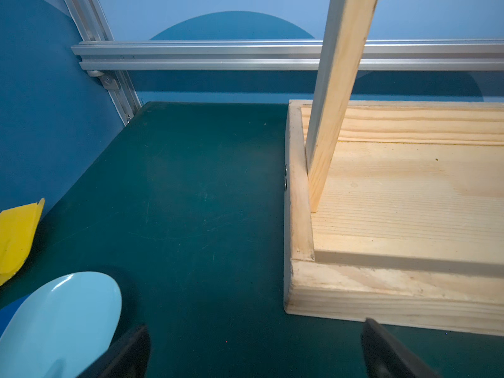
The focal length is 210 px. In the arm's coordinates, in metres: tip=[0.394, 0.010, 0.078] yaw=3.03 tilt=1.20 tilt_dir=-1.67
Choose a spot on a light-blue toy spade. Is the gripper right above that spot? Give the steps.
Light-blue toy spade: at (53, 323)
Where the gripper would land: (256, 351)
Error right in the picture: about -0.149 m
Error up in the picture: about 0.016 m
Picture right, in the arm's axes = (cos(yaw), sin(yaw)) = (cos(3.03), sin(3.03)) = (-0.994, 0.111)
Picture up, in the arm's axes = (-sin(yaw), cos(yaw)) = (-0.111, -0.994)
Move = error right * picture right + error up * picture up = -0.149 * (-0.994, 0.111) + 0.016 * (-0.111, -0.994) = (0.146, -0.032) m
Target = tip + move = (0.394, 0.010) + (0.146, -0.032) = (0.540, -0.022) m
Length of the move = sqrt(0.146^2 + (-0.032)^2) = 0.149 m
Lined up (within 0.02 m)? 0.149 >= 0.02, so no
